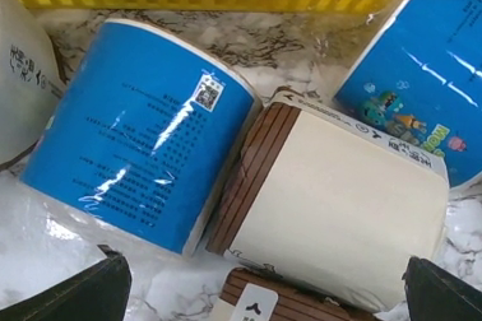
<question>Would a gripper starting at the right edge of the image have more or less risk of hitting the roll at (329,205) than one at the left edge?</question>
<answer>More</answer>
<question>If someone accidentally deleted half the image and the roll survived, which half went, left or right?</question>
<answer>Left</answer>
